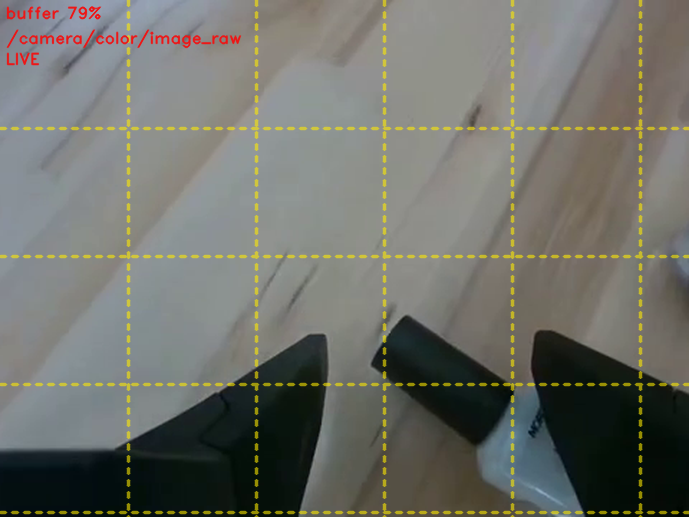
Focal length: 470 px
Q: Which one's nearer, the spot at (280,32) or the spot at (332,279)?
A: the spot at (332,279)
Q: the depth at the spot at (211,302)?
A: 5.6in
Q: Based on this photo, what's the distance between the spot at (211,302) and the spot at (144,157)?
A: 2.5in
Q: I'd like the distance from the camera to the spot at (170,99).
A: 7.1in
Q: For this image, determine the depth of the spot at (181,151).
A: 6.6in
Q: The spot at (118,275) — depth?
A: 6.0in
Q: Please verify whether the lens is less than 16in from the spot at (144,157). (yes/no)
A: yes
